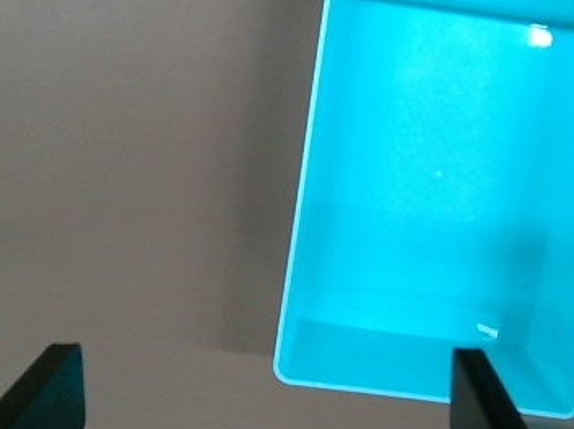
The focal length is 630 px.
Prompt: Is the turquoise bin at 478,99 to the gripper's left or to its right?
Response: right

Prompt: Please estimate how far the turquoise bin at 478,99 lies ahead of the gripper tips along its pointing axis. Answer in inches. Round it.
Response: 16

